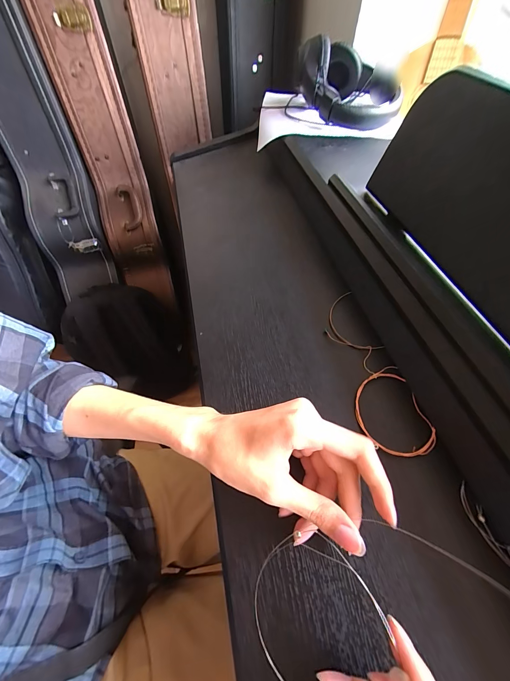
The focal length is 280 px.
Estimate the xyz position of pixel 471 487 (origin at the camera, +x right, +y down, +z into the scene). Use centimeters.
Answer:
(16.4, 11.1, 21.1)

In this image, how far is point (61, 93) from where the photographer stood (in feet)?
2.333

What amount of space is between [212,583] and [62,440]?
0.884 feet

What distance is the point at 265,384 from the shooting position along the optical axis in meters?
0.287

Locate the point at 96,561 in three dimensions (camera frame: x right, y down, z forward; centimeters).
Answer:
(-17.5, 24.4, 30.7)

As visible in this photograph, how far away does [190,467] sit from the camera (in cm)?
38.4

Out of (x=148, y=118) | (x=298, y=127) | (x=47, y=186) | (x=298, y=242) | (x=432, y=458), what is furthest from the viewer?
(x=148, y=118)

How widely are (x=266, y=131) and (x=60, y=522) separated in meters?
0.665

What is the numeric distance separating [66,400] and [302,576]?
256mm

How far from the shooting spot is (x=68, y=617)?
0.281 meters

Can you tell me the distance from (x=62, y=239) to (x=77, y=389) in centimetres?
74.1

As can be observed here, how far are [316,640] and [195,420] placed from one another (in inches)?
6.56

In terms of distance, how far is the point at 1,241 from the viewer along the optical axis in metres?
0.801

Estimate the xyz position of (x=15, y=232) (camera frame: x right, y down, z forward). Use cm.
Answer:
(-70.9, -32.0, 82.5)

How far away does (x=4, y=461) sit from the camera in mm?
278

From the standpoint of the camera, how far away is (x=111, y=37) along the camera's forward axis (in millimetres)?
806

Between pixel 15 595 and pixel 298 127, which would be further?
pixel 298 127

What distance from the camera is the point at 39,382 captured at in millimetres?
280

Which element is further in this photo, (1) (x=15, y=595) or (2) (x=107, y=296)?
(2) (x=107, y=296)

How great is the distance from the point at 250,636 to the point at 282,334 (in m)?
0.247

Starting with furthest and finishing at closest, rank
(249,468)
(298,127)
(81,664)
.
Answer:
(298,127)
(81,664)
(249,468)

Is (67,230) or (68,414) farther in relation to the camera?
(67,230)

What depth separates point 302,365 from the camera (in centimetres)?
29.2
